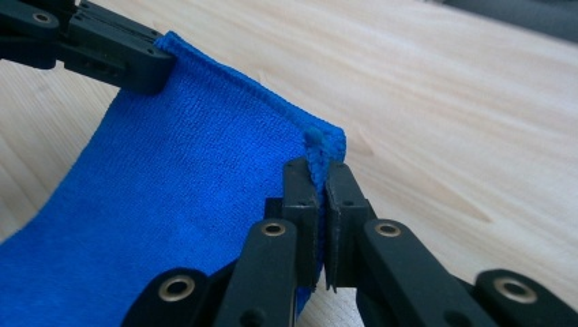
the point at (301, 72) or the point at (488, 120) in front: The point at (488, 120)
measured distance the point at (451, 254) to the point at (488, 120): 10.1 cm
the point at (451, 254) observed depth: 14.8 cm
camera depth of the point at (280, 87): 22.6 cm
